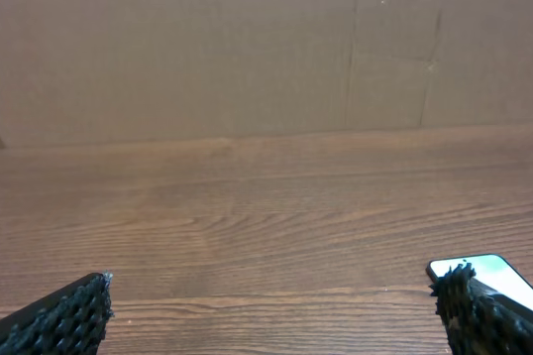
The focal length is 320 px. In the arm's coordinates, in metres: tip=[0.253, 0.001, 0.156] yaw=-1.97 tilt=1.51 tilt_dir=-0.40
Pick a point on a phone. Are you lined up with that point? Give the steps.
Phone: pixel (496, 274)
Spot straight below the gripper: below the image
Offset right in the image ~ 0.208 m
Offset up in the image ~ 0.145 m
Image right, in the arm's axes = (cos(yaw), sin(yaw)) = (cos(-1.97), sin(-1.97)) = (-0.389, -0.921)
Image up, in the arm's axes = (-sin(yaw), cos(yaw)) = (0.921, -0.389)
Move = offset right * image right + offset up * image up = 0.208 * (-0.389, -0.921) + 0.145 * (0.921, -0.389) = (0.053, -0.248) m
New position = tip + move = (0.253, 0.001) + (0.053, -0.248) = (0.306, -0.247) m
Length of the move = sqrt(0.053**2 + (-0.248)**2) = 0.254 m
Lined up (within 0.02 m)? 0.254 >= 0.02, so no
